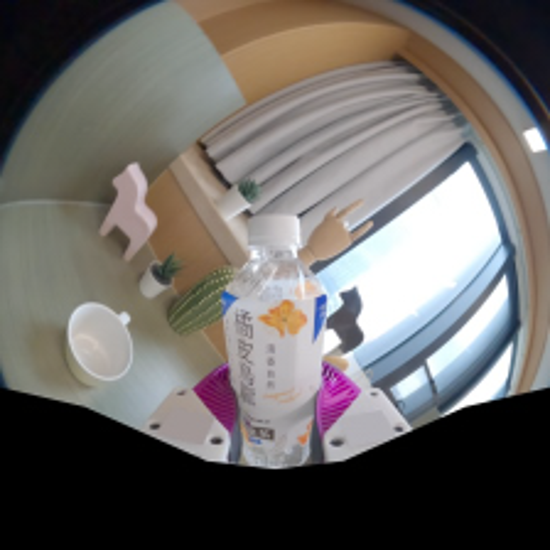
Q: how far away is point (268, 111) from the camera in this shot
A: about 58.5 centimetres
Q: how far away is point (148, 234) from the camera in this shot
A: about 34.9 centimetres
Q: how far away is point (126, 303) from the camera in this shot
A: about 31.7 centimetres
